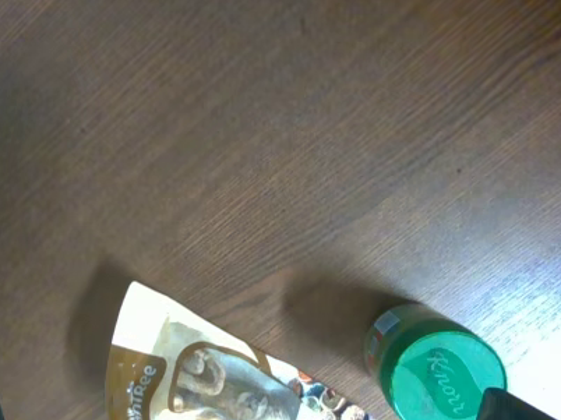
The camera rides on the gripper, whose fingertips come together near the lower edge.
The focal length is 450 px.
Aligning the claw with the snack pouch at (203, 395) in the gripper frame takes 30 mm left and 153 mm down.
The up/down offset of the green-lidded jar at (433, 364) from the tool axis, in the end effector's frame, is 95 mm down.
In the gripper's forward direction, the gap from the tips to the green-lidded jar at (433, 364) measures 133 mm.
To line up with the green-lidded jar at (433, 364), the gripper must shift right.
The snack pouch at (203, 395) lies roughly 231 mm from the fingertips.
